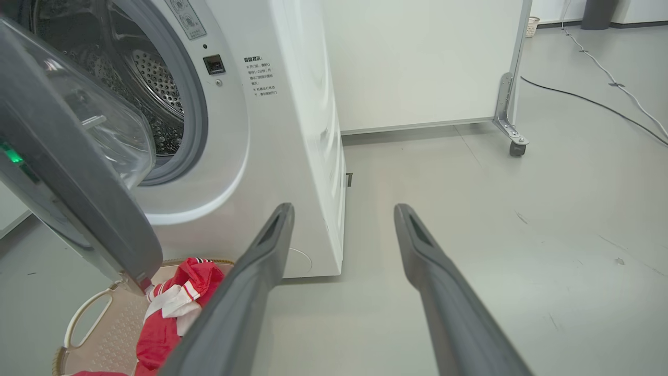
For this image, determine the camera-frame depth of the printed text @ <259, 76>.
30.5 cm
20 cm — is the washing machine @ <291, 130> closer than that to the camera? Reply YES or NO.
NO
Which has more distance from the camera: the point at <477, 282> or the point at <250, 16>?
the point at <477, 282>
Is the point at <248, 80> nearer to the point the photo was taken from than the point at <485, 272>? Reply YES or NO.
YES
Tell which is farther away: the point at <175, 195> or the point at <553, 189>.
the point at <553, 189>
